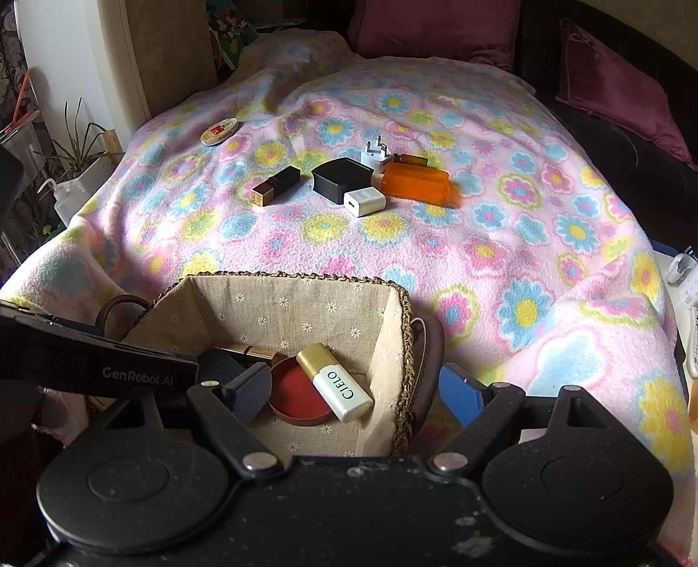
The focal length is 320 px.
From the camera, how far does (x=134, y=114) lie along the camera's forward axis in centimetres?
49.8

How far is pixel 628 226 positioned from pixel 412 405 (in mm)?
369

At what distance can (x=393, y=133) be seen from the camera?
475 mm

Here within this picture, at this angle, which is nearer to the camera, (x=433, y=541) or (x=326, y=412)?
(x=433, y=541)

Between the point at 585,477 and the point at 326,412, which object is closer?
the point at 585,477

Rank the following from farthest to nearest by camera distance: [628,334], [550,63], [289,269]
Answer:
[550,63] → [289,269] → [628,334]

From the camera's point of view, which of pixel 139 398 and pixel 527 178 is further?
pixel 527 178

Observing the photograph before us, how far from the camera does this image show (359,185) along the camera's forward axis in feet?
1.264

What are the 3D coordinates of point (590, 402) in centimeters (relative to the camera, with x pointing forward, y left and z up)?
(7.3, -6.7, -3.3)

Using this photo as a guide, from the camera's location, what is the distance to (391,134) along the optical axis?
18.63 inches

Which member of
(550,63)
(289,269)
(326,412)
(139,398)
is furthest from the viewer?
(550,63)

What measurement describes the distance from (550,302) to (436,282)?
0.390 feet

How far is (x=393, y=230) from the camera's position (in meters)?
0.341

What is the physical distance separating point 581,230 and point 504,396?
36.9 cm

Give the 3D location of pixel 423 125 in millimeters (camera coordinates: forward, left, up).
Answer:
(507, -113, 283)

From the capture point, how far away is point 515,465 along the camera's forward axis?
0.052 meters

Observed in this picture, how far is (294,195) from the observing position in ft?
1.332

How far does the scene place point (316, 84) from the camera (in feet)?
2.093

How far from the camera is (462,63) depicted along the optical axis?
864 mm

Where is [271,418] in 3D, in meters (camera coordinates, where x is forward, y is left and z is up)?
(0.266, 0.076, -0.113)

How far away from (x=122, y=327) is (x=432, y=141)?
485 millimetres

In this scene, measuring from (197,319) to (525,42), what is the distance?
4.720 ft

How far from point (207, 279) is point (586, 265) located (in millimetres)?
409
